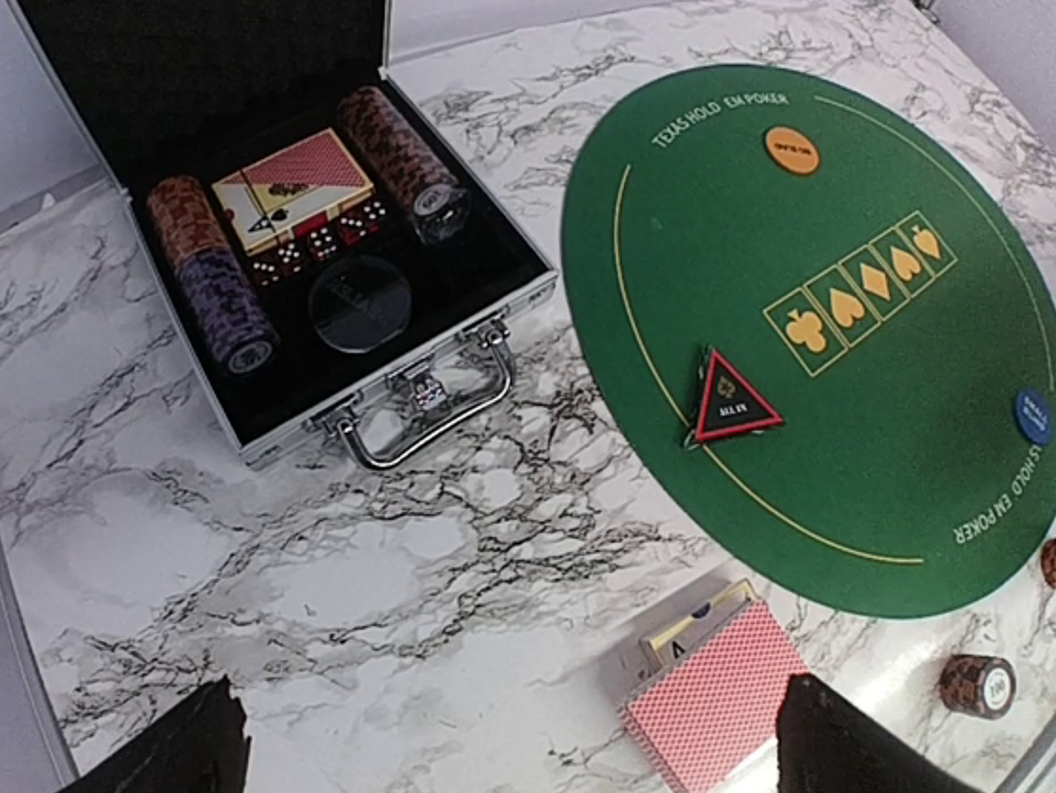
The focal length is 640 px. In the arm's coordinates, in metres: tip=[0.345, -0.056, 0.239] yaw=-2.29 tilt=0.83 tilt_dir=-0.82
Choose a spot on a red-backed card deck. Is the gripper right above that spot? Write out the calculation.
Red-backed card deck: pixel (704, 712)
Where the gripper would land: (463, 670)
Error right in the image ~ 0.116 m
Error up in the image ~ -0.026 m
Image right, in the arm's axes = (cos(yaw), sin(yaw)) = (cos(-2.29), sin(-2.29)) = (-0.659, -0.752)
Image up, in the arm's axes = (-sin(yaw), cos(yaw)) = (0.752, -0.659)
Move = error right * image right + error up * image up = 0.116 * (-0.659, -0.752) + (-0.026) * (0.752, -0.659) = (-0.096, -0.070) m
New position = tip + move = (0.345, -0.056) + (-0.096, -0.070) = (0.249, -0.126) m
Length of the move = sqrt((-0.096)**2 + (-0.070)**2) = 0.119 m
Lined up (within 0.02 m)? 0.119 >= 0.02, so no
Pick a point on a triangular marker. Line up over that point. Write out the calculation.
Triangular marker: pixel (732, 408)
Where the gripper would land: (463, 670)
Error right in the image ~ 0.158 m
Error up in the image ~ 0.143 m
Image right, in the arm's axes = (cos(yaw), sin(yaw)) = (cos(-2.29), sin(-2.29)) = (-0.659, -0.752)
Image up, in the arm's axes = (-sin(yaw), cos(yaw)) = (0.752, -0.659)
Move = error right * image right + error up * image up = 0.158 * (-0.659, -0.752) + 0.143 * (0.752, -0.659) = (0.003, -0.213) m
New position = tip + move = (0.345, -0.056) + (0.003, -0.213) = (0.348, -0.269) m
Length of the move = sqrt(0.003**2 + (-0.213)**2) = 0.213 m
Lined up before moving (within 0.02 m)? 0.213 >= 0.02, so no
